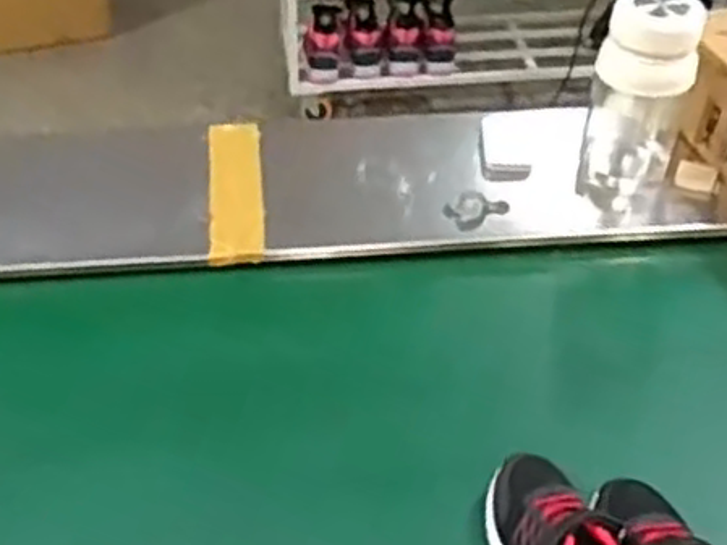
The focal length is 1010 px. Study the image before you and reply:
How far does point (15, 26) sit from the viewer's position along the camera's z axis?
215.9cm

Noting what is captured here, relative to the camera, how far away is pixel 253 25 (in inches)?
110.08

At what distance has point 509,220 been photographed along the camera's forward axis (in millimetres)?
1071

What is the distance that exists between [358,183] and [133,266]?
0.257 m

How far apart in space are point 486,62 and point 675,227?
1154mm

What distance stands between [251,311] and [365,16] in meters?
1.208

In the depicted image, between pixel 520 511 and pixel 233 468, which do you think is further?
pixel 233 468

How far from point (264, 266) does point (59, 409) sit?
254 mm

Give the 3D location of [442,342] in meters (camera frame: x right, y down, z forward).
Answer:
(0.078, 0.069, 0.996)

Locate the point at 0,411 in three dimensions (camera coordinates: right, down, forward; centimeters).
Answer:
(-36.5, 14.0, 100.0)

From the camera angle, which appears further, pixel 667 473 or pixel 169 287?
pixel 169 287

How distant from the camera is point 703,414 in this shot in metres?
0.931

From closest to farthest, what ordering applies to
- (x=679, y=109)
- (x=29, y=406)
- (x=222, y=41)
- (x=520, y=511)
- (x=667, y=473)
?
(x=520, y=511) → (x=667, y=473) → (x=29, y=406) → (x=679, y=109) → (x=222, y=41)

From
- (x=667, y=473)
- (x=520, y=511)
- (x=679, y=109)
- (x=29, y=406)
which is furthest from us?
(x=679, y=109)

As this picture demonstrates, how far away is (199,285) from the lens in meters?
1.020

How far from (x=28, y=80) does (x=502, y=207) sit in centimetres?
150.9

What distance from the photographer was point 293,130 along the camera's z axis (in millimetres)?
1163

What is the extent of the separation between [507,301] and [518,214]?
0.372ft

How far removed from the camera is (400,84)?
2188 mm

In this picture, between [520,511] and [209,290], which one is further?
[209,290]

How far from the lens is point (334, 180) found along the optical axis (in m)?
1.099

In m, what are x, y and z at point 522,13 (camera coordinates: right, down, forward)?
(0.337, -0.551, 2.182)

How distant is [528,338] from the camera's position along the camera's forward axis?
991mm
